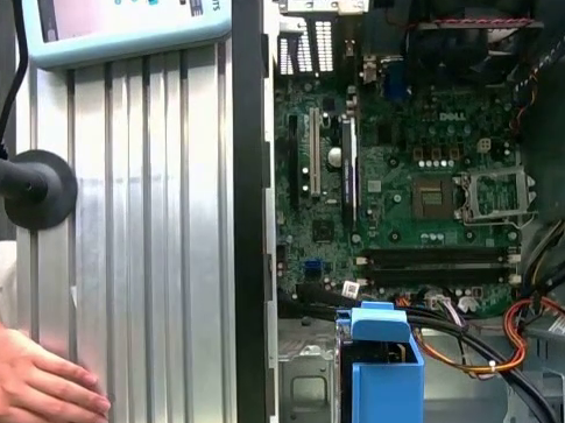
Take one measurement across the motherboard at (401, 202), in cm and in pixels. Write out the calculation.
Physical size: about 20.7 cm
Opposite edges: (397, 296), (406, 91)
Size in pixels = sqrt((406 - 397)^2 + (296 - 91)^2) = 205 px
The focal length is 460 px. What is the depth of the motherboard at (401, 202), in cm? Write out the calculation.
Depth = focal length * physical size / size in pixels = 460 * 20.7 / 205 = 46.4 cm
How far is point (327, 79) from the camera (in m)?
0.46
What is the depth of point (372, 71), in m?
0.44
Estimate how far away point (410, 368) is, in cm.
12.9
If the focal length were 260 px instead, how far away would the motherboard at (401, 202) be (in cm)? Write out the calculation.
Depth = focal length * physical size / size in pixels = 260 * 20.7 / 205 = 26.3 cm
